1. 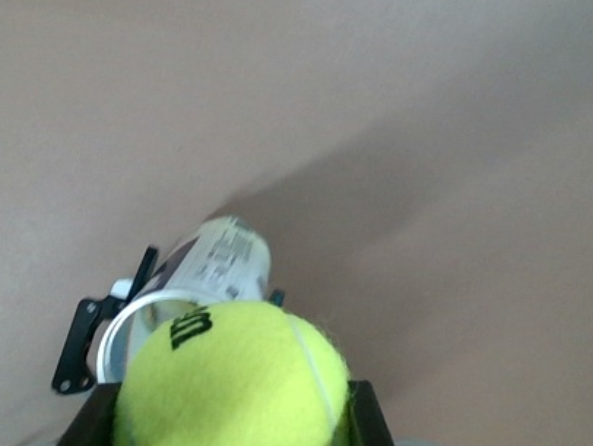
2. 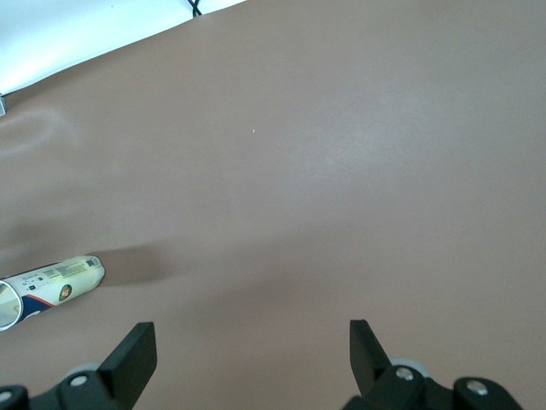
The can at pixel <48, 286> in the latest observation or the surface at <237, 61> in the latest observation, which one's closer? can at pixel <48, 286> in the latest observation
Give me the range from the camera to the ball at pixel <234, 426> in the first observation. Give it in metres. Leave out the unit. 0.128
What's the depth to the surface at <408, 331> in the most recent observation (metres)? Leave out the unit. 0.623
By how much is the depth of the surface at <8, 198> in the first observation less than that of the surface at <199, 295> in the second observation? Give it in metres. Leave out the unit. 0.206
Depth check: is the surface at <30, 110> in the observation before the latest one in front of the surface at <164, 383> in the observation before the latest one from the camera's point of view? no
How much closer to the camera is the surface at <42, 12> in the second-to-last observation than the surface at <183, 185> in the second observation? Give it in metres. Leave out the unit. 0.228
